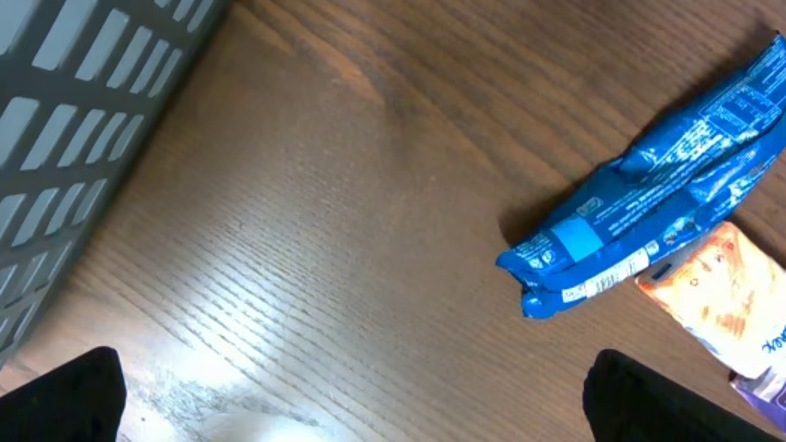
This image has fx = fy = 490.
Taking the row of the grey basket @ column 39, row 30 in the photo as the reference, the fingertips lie below it.
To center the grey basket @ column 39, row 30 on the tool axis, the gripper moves 8.5cm to the left and 5.7cm up.
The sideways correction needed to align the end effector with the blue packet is 16.7cm to the right.
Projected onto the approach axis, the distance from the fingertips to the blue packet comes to 16.2cm.
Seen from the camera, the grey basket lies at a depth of 13.2cm.
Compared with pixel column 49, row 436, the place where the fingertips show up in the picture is higher.
